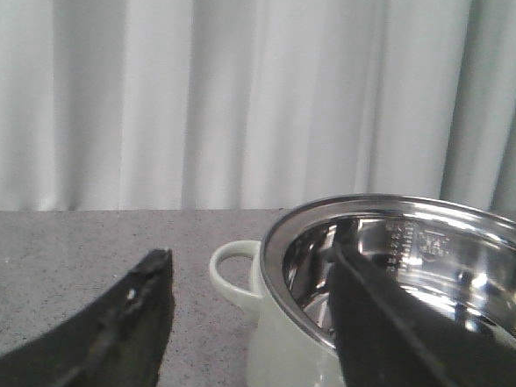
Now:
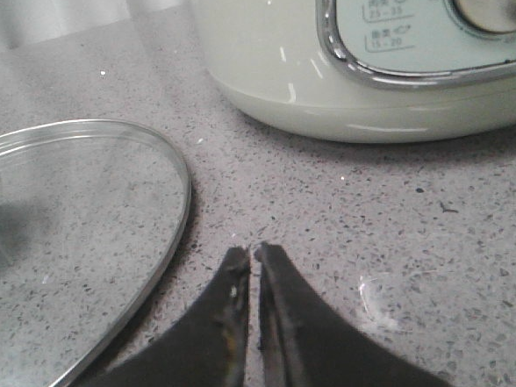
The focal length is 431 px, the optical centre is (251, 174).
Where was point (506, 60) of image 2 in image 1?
out of view
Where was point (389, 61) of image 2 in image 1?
out of view
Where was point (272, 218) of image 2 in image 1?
out of view
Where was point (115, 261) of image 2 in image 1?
out of view
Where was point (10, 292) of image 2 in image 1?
out of view
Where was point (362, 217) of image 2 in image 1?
out of view
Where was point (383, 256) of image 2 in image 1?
out of view
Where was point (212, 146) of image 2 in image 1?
out of view
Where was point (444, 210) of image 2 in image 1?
out of view
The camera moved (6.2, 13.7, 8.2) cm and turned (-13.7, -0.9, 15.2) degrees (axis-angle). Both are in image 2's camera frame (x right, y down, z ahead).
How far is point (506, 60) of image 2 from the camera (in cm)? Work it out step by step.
Same point in image 1: out of view, so can't triangulate
Estimated depth ~ 16.2 cm
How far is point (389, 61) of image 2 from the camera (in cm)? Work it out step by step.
Same point in image 1: out of view, so can't triangulate
Estimated depth ~ 16.7 cm
